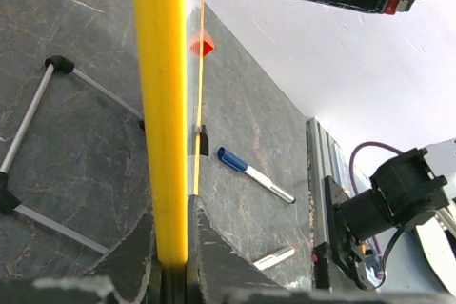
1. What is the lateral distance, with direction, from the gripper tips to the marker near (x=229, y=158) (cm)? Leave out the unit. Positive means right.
5.7
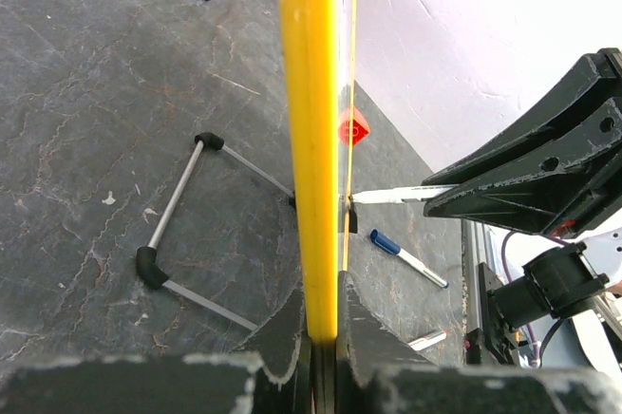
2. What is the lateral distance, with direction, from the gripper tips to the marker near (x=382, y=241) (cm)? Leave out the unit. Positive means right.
5.9
